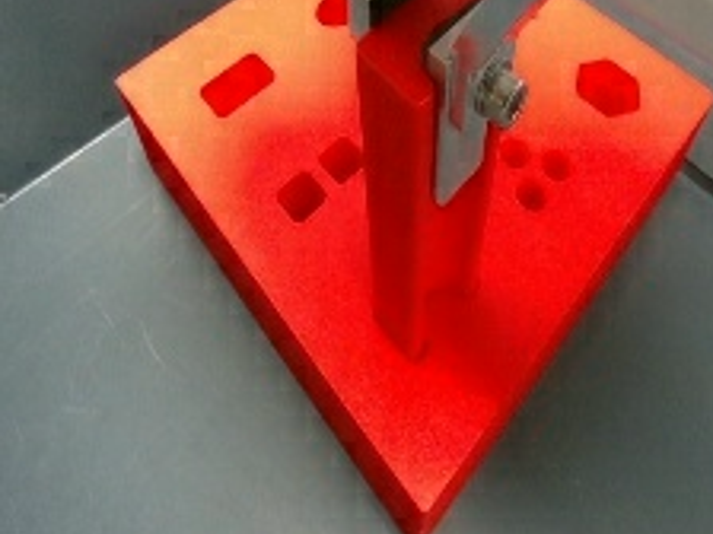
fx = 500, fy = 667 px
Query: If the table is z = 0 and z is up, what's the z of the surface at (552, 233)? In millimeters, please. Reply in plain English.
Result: It's 49 mm up.
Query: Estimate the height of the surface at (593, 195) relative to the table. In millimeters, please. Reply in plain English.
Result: It's 49 mm up.
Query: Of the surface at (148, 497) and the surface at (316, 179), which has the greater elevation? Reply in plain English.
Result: The surface at (316, 179) is higher.
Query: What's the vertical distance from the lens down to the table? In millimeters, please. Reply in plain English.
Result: It's 228 mm up.
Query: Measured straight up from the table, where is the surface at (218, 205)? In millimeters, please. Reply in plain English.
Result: Its height is 49 mm.
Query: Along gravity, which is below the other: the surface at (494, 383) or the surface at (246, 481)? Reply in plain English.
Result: It's the surface at (246, 481).
